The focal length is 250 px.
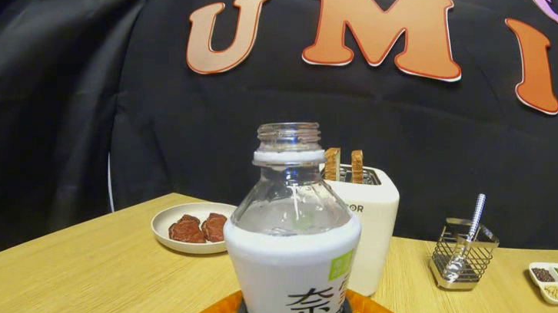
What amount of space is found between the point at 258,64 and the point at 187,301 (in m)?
0.57

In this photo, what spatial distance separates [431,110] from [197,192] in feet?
2.09

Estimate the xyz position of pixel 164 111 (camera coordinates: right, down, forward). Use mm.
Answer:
(-365, -175, 744)

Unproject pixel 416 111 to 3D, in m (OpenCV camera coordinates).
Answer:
(0.257, -0.107, 0.424)

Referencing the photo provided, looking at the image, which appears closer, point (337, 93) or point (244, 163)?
point (337, 93)

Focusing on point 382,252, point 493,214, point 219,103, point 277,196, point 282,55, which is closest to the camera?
point 277,196

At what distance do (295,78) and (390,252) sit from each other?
0.44m

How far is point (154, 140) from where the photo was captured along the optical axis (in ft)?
2.54

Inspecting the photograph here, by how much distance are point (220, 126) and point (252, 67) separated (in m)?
0.19

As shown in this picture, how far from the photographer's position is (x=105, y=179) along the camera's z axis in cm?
87.0

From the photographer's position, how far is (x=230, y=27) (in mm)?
618

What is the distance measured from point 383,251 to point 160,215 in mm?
399

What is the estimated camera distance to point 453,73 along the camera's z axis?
14.91 inches

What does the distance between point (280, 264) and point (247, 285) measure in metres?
0.03

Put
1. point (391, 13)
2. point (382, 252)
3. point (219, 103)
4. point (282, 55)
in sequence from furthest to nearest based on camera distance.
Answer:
point (219, 103) > point (282, 55) > point (391, 13) > point (382, 252)

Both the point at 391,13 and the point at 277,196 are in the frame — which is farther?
the point at 391,13

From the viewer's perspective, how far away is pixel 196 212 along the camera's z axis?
48.3 cm

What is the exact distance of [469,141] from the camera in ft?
1.25

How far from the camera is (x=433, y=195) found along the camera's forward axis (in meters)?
0.42

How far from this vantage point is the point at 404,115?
434 millimetres

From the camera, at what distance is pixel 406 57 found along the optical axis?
416 mm

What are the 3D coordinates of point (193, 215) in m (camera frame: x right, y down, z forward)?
(-0.175, 0.130, 0.475)

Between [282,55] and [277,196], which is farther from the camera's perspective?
[282,55]
